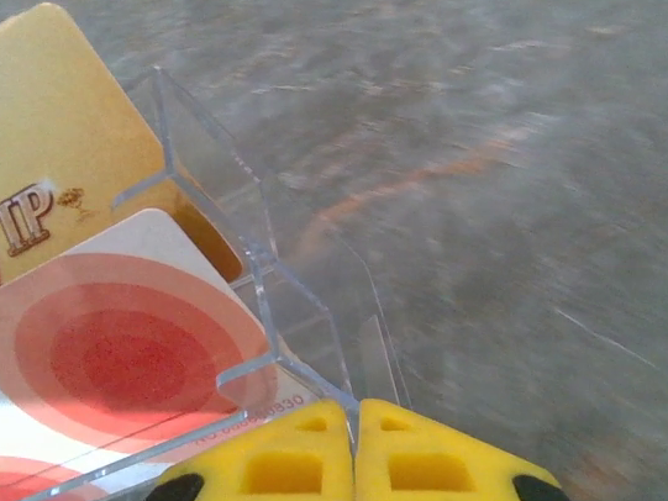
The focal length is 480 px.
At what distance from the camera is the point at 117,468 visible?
0.348 ft

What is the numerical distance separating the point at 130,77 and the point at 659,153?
0.252 m

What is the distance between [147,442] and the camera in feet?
0.338

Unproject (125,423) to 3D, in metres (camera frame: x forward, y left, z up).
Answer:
(0.100, 0.042, -0.035)

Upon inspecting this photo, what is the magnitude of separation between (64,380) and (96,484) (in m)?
0.032

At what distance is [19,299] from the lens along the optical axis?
84 millimetres

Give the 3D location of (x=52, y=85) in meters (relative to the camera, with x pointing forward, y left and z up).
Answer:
(0.078, 0.045, 0.026)

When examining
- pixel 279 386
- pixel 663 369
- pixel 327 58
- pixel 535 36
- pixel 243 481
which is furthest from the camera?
pixel 327 58

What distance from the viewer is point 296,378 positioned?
96mm

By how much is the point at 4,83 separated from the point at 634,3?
0.183 metres

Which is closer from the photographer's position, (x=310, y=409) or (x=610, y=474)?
(x=310, y=409)

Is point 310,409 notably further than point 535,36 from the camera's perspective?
No

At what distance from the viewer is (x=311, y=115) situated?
0.651 feet

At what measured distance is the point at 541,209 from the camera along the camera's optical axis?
0.474 feet

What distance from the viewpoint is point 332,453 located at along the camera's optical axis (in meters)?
0.070

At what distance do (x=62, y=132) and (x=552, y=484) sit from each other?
0.296 feet

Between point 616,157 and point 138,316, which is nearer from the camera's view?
point 138,316

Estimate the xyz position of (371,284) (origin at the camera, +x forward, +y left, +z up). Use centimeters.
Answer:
(15.9, -1.2, -1.1)

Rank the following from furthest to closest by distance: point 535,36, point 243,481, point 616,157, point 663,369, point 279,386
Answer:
point 535,36 → point 616,157 → point 663,369 → point 279,386 → point 243,481

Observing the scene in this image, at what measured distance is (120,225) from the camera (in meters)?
0.078

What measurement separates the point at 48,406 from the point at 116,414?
1.3cm

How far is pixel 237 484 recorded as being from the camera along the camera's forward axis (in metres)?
0.064

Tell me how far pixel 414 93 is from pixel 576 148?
0.063 meters
